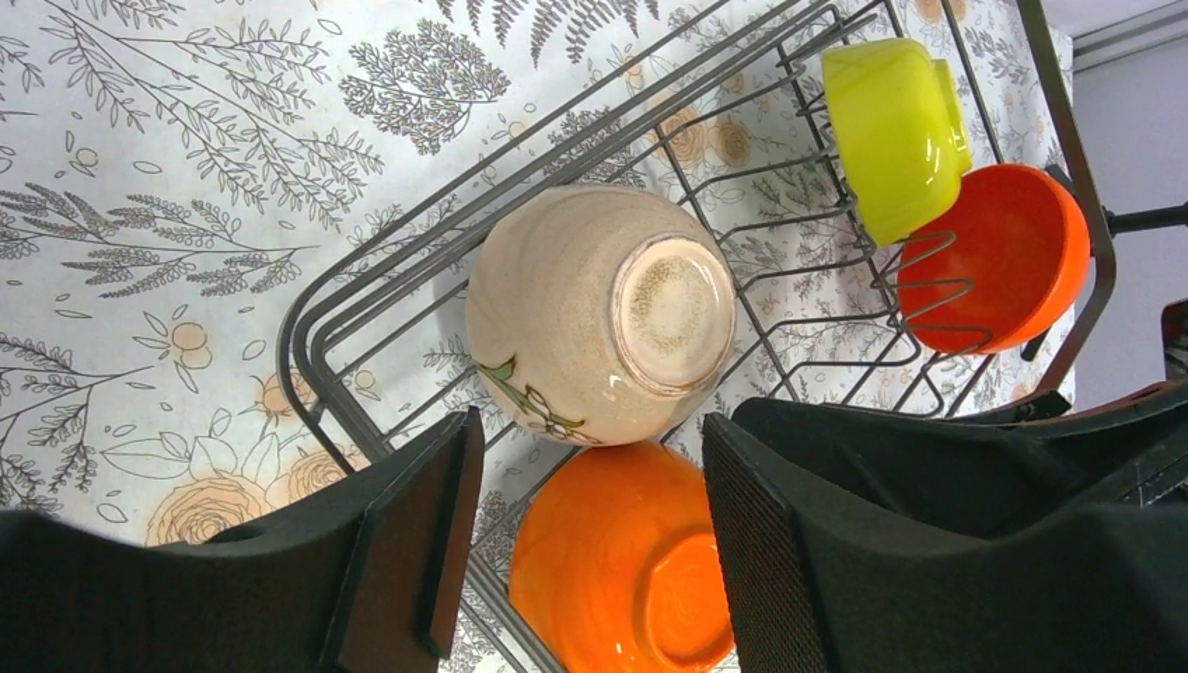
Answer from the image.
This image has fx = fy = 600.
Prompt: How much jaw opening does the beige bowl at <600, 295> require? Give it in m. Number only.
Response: 0.105

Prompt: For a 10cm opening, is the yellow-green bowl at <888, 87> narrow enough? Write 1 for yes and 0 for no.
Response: 1

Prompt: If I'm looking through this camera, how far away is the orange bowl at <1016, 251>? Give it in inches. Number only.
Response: 12.8

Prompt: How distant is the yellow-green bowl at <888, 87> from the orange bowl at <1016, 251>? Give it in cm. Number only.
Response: 12.0

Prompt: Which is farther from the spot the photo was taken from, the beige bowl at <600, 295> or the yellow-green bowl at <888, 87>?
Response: yellow-green bowl

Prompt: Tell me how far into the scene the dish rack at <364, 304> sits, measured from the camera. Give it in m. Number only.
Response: 0.250

